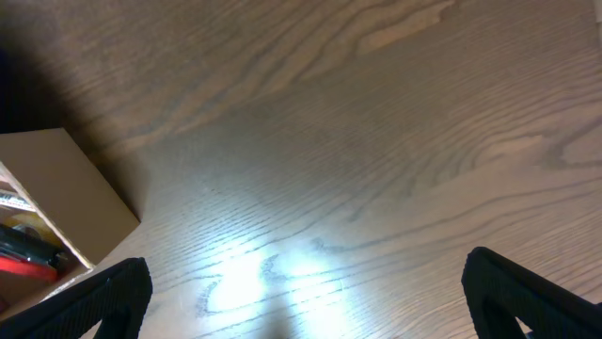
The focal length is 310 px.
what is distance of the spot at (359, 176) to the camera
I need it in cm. 36.7
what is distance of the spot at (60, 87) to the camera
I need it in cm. 32.0
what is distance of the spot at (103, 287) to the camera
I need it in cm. 7.1
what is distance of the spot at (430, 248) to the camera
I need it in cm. 39.6
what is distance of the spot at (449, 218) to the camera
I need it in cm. 38.9
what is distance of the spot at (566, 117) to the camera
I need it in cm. 37.4
